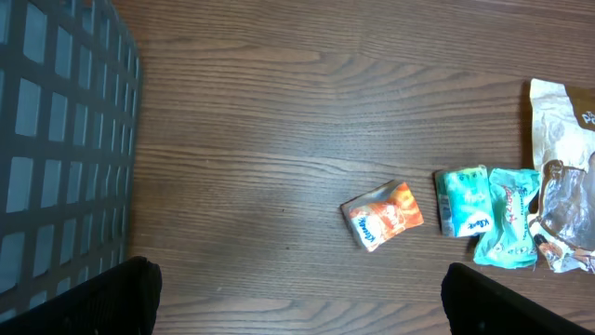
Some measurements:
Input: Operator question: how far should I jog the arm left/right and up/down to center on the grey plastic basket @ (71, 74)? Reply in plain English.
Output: 0.133 m to the left and 0.044 m up should do it.
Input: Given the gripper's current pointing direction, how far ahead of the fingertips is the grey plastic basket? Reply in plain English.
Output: The grey plastic basket: 0.109 m.
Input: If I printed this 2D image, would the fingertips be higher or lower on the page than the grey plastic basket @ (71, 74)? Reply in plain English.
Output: The fingertips are lower in the 2D image.
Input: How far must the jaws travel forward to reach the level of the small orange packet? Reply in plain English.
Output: Looks like 0.193 m.
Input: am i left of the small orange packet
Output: yes
